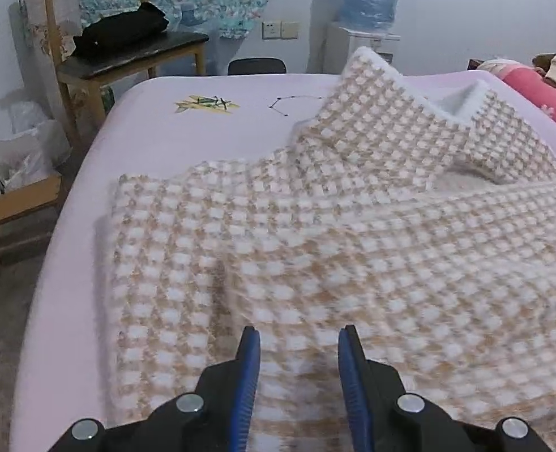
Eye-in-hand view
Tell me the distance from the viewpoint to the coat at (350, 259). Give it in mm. The camera sees the coat at (350, 259) at a depth of 160 millimetres.
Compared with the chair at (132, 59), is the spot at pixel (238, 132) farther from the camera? No
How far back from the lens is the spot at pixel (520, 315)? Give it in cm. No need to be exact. The range from the camera to the spot at pixel (520, 315) is 13 centimetres.
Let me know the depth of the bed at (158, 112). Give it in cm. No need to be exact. Relative to the camera, the bed at (158, 112) sits at a depth of 34 centimetres.
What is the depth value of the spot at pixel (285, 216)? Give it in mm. The camera is separated from the spot at pixel (285, 216) by 195 millimetres.
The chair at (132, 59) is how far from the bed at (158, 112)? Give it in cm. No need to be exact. distance from the bed at (158, 112) to the chair at (132, 59) is roughly 62 centimetres
